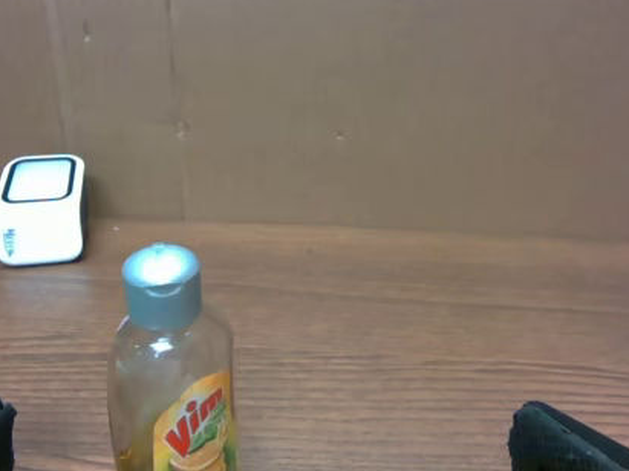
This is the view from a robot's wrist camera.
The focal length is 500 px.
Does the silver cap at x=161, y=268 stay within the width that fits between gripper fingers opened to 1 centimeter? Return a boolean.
False
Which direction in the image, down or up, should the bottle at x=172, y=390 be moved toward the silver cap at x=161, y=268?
Up
